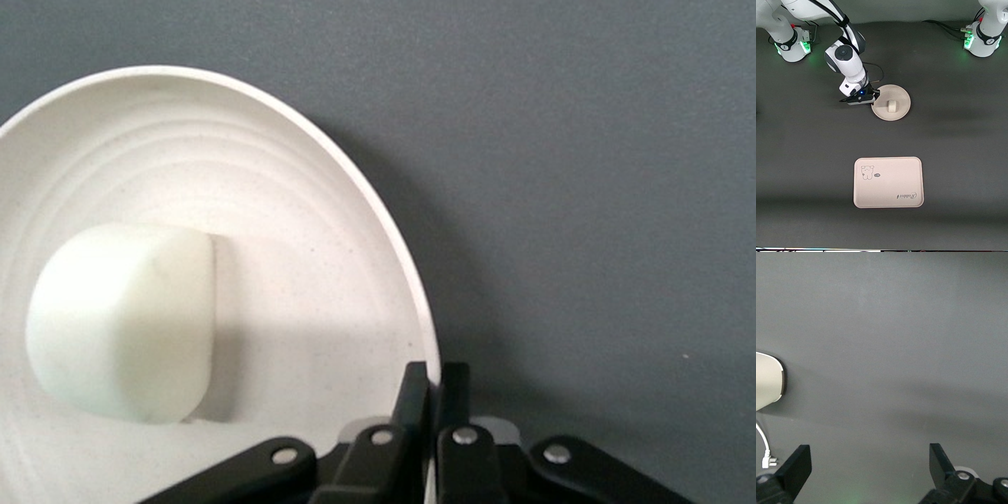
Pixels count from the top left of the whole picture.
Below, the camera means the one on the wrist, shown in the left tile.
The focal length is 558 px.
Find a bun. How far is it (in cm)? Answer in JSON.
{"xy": [122, 322], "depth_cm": 15.0}
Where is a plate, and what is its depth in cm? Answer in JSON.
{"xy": [301, 218], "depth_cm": 17.4}
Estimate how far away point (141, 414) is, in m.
0.155
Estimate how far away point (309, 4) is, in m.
0.181
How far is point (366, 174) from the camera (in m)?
0.179
